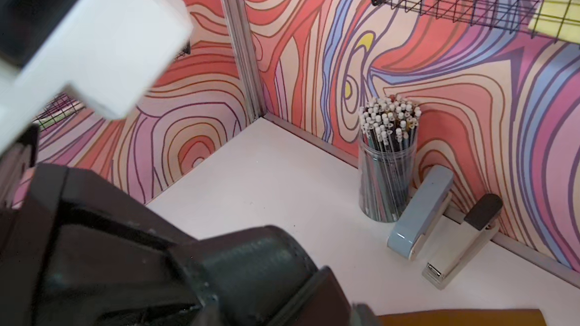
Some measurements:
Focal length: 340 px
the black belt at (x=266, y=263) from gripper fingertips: 2.5 centimetres
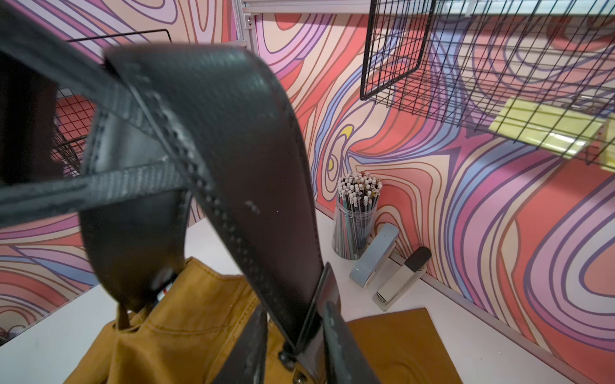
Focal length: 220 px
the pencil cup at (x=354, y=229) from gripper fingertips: 38.4 centimetres
